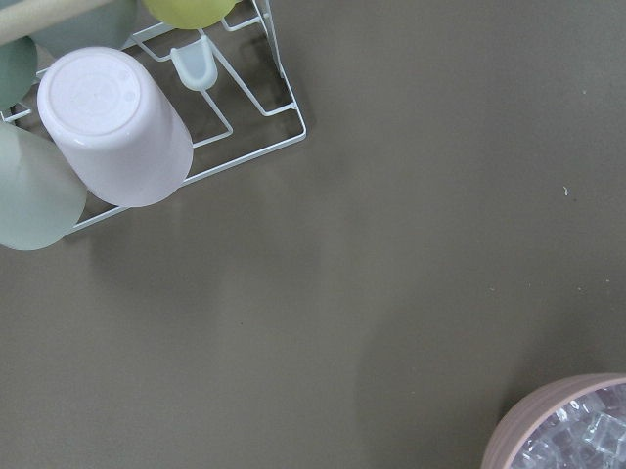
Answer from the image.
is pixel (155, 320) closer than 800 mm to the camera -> Yes.
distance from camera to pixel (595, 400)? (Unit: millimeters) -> 316 mm.
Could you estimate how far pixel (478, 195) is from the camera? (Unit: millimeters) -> 386 mm.
